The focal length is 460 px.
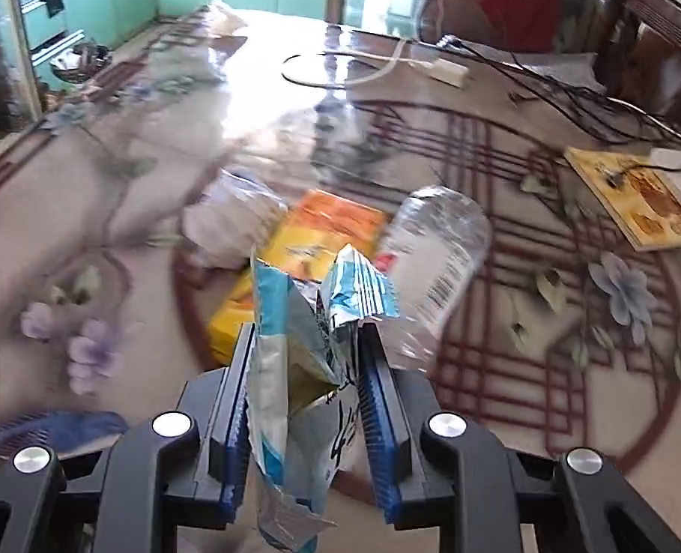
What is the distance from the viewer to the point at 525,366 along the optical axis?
285 mm

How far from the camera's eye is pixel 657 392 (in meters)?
0.277

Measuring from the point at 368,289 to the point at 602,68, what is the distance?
3.341ft

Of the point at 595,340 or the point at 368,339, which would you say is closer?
the point at 368,339

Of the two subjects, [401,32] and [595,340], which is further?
[401,32]

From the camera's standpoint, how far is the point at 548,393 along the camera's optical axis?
273mm

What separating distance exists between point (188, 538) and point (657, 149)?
2.105ft

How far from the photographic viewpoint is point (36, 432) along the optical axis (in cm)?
21.2

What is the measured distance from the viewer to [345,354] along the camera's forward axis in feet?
0.366

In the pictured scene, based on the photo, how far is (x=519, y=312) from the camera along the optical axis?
1.035 feet

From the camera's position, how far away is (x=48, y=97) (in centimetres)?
155.8

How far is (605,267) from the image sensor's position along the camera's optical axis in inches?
14.02

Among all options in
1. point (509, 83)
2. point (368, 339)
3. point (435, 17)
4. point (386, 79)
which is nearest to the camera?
point (368, 339)

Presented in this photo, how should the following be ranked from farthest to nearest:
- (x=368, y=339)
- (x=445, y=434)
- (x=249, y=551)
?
(x=249, y=551) > (x=368, y=339) > (x=445, y=434)

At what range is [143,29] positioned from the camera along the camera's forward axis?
2.416 metres

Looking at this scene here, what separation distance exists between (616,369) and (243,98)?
442 millimetres

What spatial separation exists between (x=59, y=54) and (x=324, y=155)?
197.0 cm

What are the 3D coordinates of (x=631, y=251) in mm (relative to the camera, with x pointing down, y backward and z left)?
(-16, -374, -276)

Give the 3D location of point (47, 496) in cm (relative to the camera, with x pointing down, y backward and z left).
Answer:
(3.6, -5.5, 4.4)

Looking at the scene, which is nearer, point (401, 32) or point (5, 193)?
point (5, 193)

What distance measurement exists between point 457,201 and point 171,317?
0.191 metres

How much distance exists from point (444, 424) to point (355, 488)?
0.168 meters

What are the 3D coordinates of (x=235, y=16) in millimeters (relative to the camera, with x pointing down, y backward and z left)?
(-367, -568, 146)
